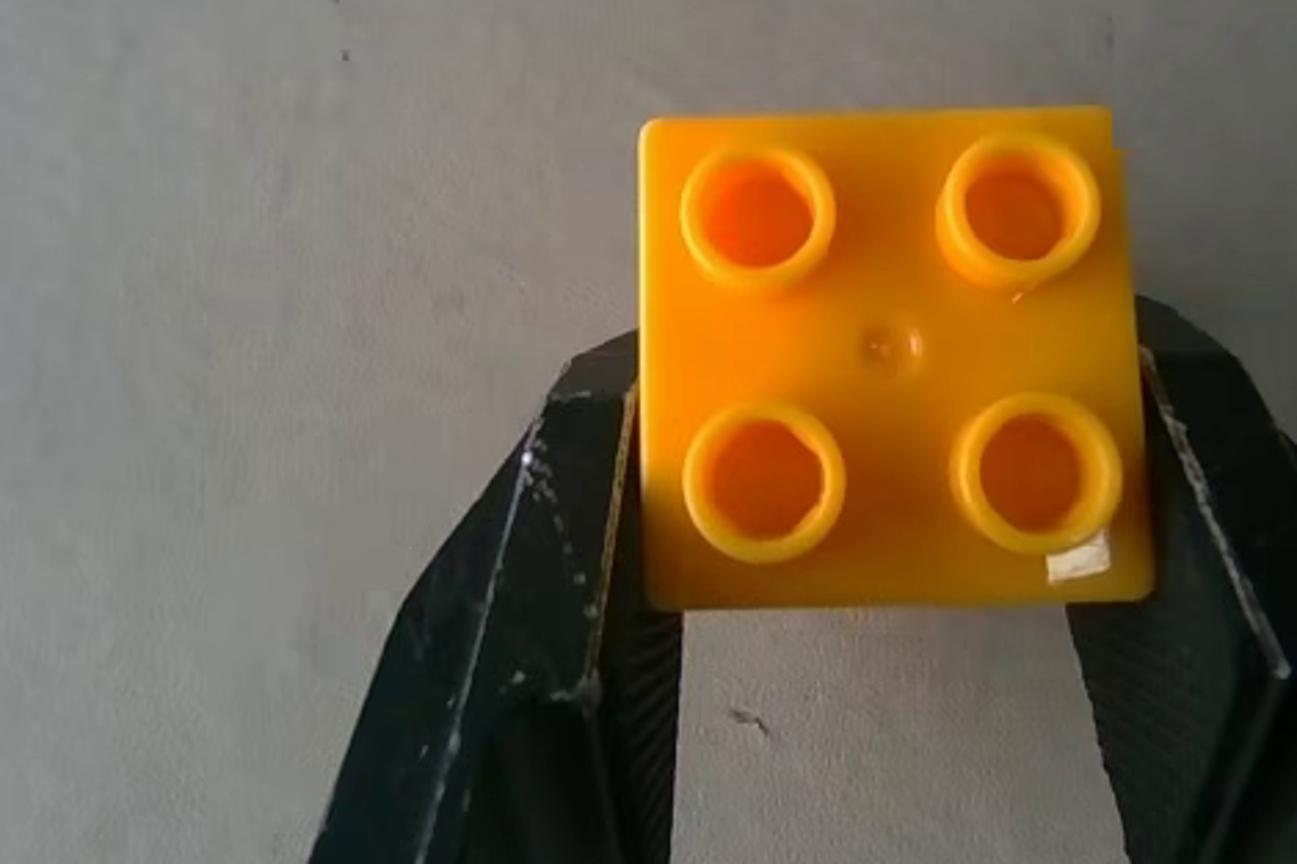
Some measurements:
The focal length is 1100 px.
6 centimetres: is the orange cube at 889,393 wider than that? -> no
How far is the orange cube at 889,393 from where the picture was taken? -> The depth is 2.8 inches.
